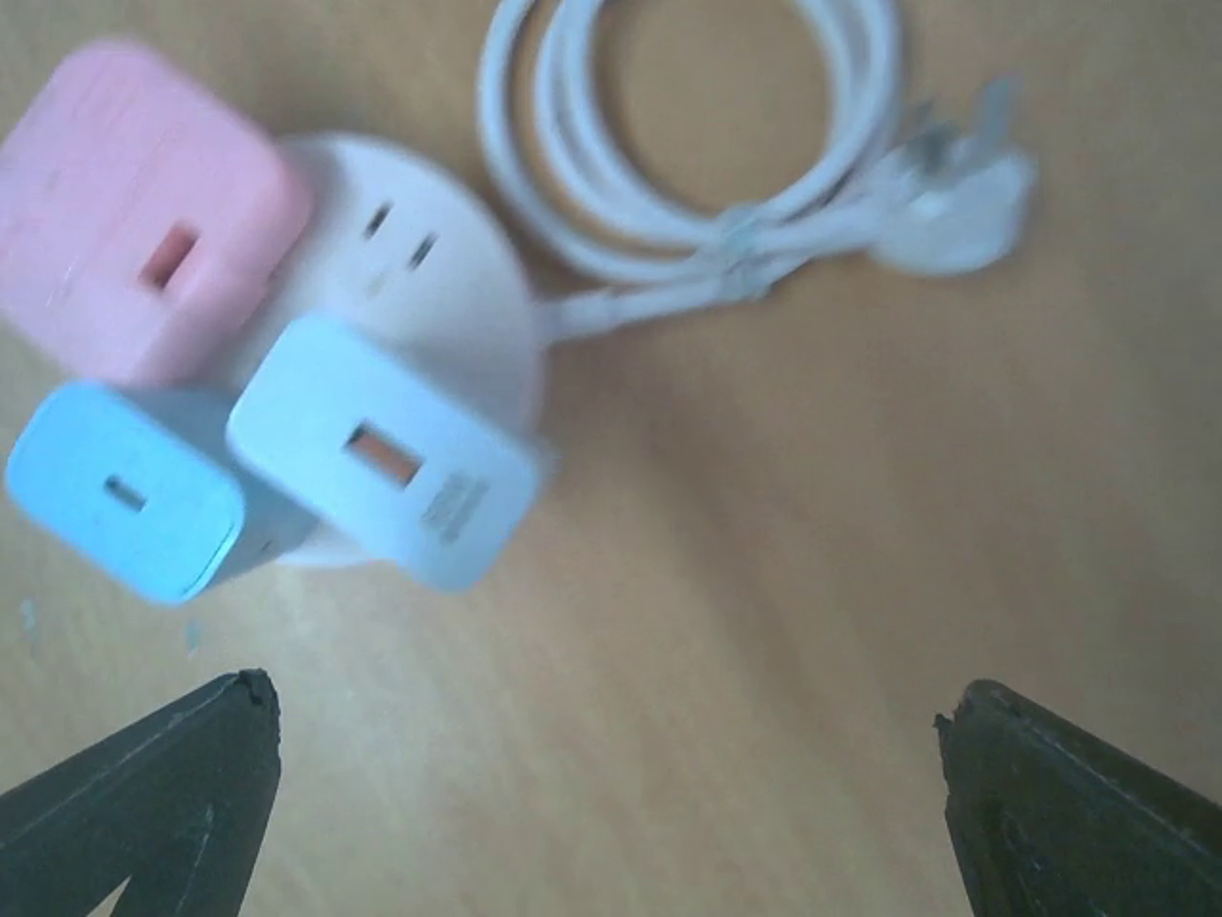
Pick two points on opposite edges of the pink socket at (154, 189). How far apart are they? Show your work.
Actual span ≈ 6.4 cm
Edges: (42, 348), (218, 101)
Span in pixels = √((218 - 42)² + (348 - 101)²) = 303 px
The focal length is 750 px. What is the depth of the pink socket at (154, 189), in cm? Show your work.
Distance from the camera = focal length · actual span / span in pixels = 750 · 6.4 / 303 = 15.8 cm
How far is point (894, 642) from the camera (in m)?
0.203
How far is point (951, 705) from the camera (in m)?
0.204
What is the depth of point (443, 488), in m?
0.124
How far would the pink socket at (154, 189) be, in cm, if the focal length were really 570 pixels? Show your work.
Distance from the camera = focal length · actual span / span in pixels = 570 · 6.4 / 303 = 12.0 cm
